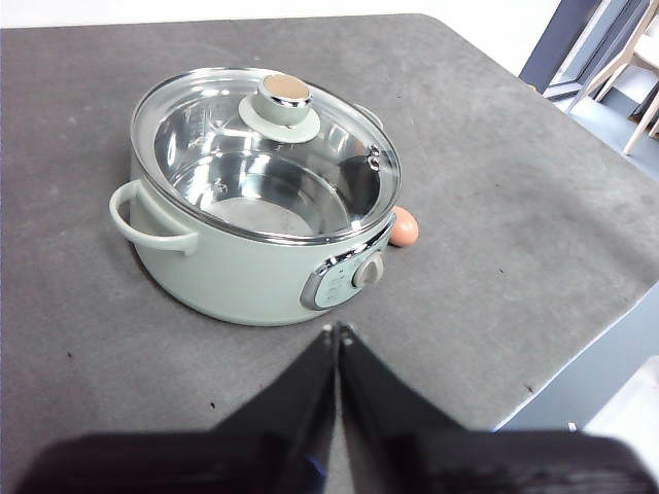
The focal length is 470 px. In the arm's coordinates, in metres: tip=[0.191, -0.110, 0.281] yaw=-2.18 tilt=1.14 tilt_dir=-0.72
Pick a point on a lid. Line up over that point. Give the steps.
Lid: at (323, 172)
Spot straight below the gripper: below the image
Gap right in the image ≈ 0.035 m
Gap up in the image ≈ 0.349 m
Image right, in the arm's axes = (cos(yaw), sin(yaw)) = (cos(-2.18), sin(-2.18)) = (-0.572, -0.820)
Image up, in the arm's axes = (-sin(yaw), cos(yaw)) = (0.820, -0.572)
Move = gap right × image right + gap up × image up = 0.035 × (-0.572, -0.820) + 0.349 × (0.820, -0.572) = (0.266, -0.228) m
Goal = tip + move = (0.191, -0.110) + (0.266, -0.228) = (0.457, -0.338) m
Length of the move = √(0.266² + (-0.228)²) = 0.350 m
Lined up already (within 0.02 m)? 0.350 ≥ 0.02, so no
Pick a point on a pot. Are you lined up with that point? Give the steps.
Pot: at (262, 189)
Spot straight below the gripper: below the image
Gap right in the image ≈ -0.029 m
Gap up in the image ≈ 0.343 m
Image right, in the arm's axes = (cos(yaw), sin(yaw)) = (cos(-2.18), sin(-2.18)) = (-0.572, -0.820)
Image up, in the arm's axes = (-sin(yaw), cos(yaw)) = (0.820, -0.572)
Move = gap right × image right + gap up × image up = -0.029 × (-0.572, -0.820) + 0.343 × (0.820, -0.572) = (0.298, -0.172) m
Goal = tip + move = (0.191, -0.110) + (0.298, -0.172) = (0.489, -0.282) m
Length of the move = √(0.298² + (-0.172)²) = 0.344 m
Lined up (within 0.02 m)? 0.344 ≥ 0.02, so no
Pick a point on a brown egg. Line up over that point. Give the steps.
Brown egg: at (406, 226)
Spot straight below the gripper: below the image
Gap right in the image ≈ 0.144 m
Gap up in the image ≈ 0.331 m
Image right, in the arm's axes = (cos(yaw), sin(yaw)) = (cos(-2.18), sin(-2.18)) = (-0.572, -0.820)
Image up, in the arm's axes = (-sin(yaw), cos(yaw)) = (0.820, -0.572)
Move = gap right × image right + gap up × image up = 0.144 × (-0.572, -0.820) + 0.331 × (0.820, -0.572) = (0.189, -0.307) m
Goal = tip + move = (0.191, -0.110) + (0.189, -0.307) = (0.380, -0.417) m
Length of the move = √(0.189² + (-0.307)²) = 0.361 m
Lined up already (within 0.02 m)? 0.361 ≥ 0.02, so no
